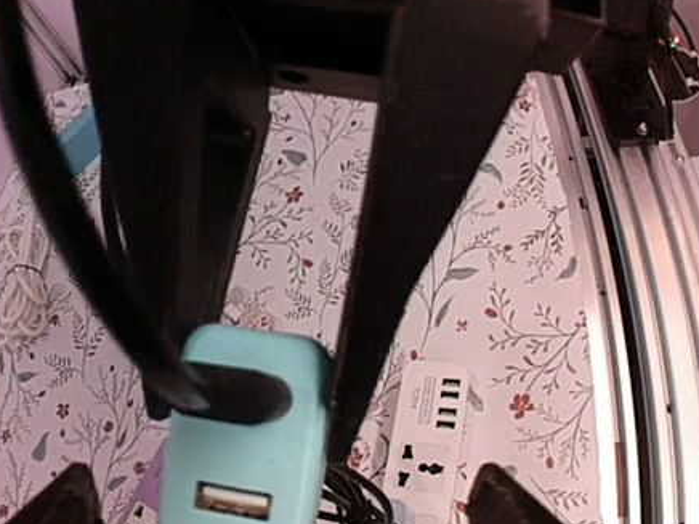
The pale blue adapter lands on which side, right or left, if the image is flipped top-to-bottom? left
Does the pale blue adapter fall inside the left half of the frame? yes
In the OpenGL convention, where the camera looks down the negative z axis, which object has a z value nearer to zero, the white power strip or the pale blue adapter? the pale blue adapter
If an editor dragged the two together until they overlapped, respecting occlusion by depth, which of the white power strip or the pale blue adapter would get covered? the white power strip
